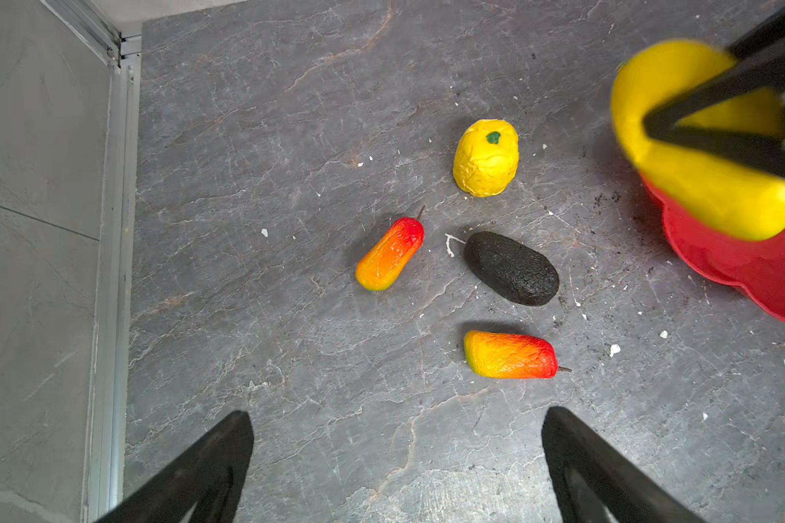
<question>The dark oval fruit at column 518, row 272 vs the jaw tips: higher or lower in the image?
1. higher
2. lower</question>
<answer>1</answer>
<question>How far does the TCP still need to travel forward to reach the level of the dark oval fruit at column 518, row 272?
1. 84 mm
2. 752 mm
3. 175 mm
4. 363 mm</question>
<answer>3</answer>
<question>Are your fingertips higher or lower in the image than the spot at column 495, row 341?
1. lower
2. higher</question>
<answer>1</answer>
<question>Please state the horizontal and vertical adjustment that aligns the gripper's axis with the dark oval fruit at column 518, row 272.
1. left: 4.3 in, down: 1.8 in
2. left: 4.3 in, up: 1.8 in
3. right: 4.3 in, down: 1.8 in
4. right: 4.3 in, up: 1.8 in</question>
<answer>3</answer>
